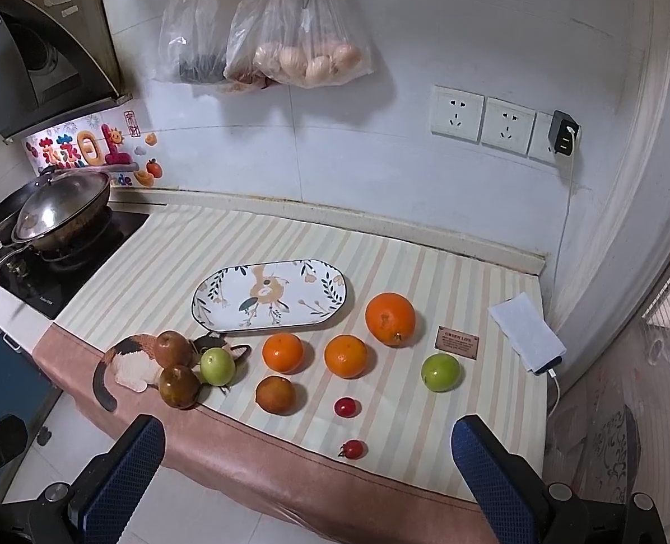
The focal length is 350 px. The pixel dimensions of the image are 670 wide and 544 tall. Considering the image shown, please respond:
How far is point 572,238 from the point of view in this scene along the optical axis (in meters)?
0.57

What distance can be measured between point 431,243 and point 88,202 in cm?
79.9

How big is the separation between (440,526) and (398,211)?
0.58 meters

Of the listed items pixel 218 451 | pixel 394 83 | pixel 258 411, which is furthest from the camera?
pixel 394 83

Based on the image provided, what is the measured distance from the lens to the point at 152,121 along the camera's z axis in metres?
0.73

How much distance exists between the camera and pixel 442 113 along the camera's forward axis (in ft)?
1.76

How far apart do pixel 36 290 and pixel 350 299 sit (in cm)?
83.1

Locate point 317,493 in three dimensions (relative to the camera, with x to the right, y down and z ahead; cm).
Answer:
(-1.8, 28.0, 37.5)

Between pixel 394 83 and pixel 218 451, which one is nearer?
pixel 218 451

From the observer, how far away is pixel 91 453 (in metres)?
1.06

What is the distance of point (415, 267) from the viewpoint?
68.2 cm

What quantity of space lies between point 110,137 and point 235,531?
1.34m

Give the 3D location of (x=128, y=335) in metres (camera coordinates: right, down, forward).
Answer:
(-0.393, 0.112, 0.569)

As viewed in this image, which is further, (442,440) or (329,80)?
(329,80)

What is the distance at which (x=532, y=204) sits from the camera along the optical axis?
583 mm

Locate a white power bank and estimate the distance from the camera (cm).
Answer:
(526,339), 53.1 cm

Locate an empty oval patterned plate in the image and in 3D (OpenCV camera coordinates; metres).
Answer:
(273, 292), at (-0.113, 0.038, 0.628)

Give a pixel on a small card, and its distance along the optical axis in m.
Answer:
(457, 340), 0.551 m

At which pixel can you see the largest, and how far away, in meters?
(390, 318), 0.509 meters

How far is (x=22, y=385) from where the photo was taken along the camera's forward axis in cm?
100.0

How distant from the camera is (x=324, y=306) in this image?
23.60 inches
